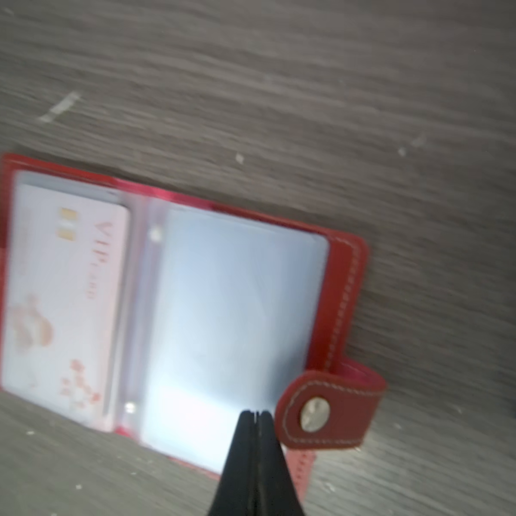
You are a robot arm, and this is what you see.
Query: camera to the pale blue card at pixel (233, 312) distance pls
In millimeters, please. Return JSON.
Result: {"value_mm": 104}
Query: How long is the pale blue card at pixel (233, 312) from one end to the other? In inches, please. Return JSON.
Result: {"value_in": 3.6}
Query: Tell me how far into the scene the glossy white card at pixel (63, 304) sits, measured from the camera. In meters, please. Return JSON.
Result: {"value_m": 0.121}
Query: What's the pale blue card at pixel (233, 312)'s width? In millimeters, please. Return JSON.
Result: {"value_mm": 60}
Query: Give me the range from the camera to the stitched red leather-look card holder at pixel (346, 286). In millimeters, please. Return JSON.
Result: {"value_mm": 99}
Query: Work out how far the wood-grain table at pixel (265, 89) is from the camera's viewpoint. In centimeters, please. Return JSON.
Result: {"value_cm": 10.2}
